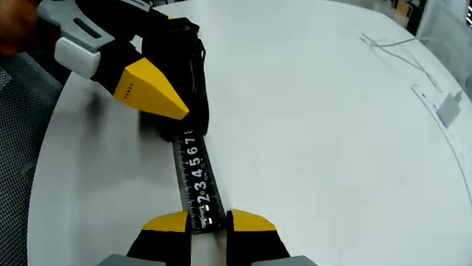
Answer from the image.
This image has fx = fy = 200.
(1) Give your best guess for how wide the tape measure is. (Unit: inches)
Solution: 0.9
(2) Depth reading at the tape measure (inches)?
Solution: 4.5
